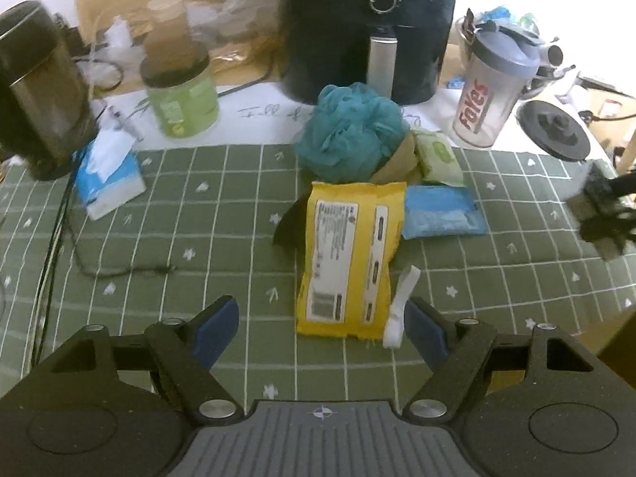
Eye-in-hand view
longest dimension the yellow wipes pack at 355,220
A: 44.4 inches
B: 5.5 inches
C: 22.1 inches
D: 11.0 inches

B

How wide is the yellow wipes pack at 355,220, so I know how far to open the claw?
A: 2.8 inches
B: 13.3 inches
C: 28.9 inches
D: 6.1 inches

A

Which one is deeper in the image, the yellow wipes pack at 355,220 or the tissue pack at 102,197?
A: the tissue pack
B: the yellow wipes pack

A

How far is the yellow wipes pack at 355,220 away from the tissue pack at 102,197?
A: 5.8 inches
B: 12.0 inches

B

